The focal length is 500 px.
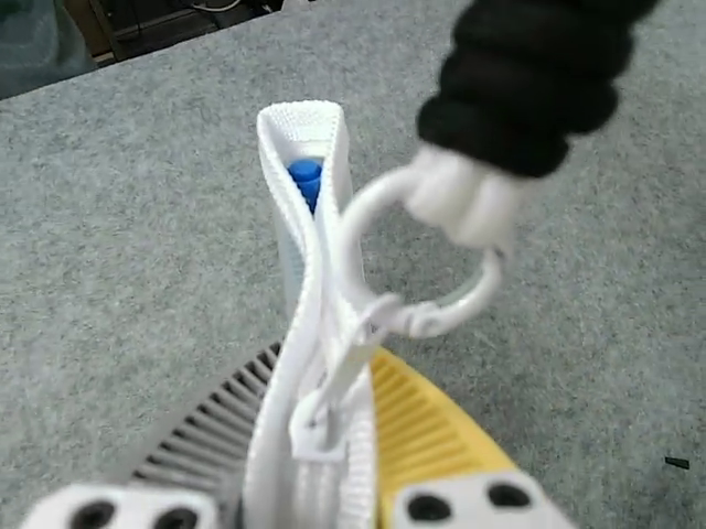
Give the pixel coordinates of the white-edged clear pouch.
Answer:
(303,255)

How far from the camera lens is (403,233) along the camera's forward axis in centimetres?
37.1

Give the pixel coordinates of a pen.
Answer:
(303, 183)

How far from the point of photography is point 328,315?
0.113 metres

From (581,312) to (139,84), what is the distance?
1.277 ft

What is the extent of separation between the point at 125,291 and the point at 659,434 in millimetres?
359

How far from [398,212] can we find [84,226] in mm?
227

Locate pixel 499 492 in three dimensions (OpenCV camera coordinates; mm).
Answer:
(24, 36, 77)

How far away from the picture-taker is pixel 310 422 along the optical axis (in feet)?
0.321

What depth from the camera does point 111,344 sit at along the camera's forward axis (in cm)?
32.3

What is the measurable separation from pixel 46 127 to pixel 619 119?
0.473 metres

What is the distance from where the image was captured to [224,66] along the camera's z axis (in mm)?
437

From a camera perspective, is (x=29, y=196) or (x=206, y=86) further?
(x=206, y=86)

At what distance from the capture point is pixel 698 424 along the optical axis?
1.059 feet

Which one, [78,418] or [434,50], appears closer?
[78,418]

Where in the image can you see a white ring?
(425, 255)

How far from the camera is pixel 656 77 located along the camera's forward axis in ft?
1.519

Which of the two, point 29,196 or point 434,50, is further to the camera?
point 434,50

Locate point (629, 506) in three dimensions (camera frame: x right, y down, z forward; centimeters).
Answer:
(17.1, 14.9, 29.9)

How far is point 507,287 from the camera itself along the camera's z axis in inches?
14.05
